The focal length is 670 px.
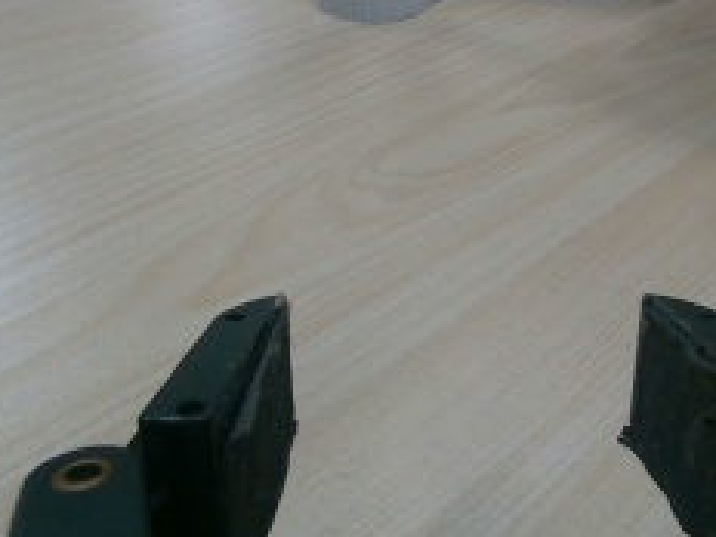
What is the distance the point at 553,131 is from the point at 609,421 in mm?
143

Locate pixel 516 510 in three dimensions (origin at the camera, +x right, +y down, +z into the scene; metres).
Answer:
(0.036, 0.055, 0.148)

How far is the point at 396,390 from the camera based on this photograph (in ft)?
0.571

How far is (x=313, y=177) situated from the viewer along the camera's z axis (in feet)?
0.802

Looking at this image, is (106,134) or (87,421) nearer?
(87,421)

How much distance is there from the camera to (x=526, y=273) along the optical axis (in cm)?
20.8

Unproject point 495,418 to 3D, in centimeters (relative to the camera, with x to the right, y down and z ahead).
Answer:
(3.5, 3.8, 16.7)

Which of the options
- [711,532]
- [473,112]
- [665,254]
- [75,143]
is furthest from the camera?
[473,112]

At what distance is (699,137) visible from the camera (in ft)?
0.887

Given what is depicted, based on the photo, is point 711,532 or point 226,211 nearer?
point 711,532

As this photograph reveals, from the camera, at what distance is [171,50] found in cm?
31.8

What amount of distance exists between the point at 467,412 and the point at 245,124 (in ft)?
0.511

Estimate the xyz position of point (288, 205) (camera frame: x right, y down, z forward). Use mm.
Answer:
(-23, -21, 233)

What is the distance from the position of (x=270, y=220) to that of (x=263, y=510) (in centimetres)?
14.9

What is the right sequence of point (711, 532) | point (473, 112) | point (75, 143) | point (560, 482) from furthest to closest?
point (473, 112) > point (75, 143) > point (560, 482) > point (711, 532)

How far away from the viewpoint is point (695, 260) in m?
0.213

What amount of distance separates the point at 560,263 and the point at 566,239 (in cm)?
1.3

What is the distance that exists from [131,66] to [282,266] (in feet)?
0.496

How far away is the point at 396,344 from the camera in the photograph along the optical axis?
186mm

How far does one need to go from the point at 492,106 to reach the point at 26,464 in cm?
21.7

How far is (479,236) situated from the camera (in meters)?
0.221

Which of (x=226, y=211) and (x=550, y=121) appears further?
(x=550, y=121)

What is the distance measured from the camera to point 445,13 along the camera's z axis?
355 mm
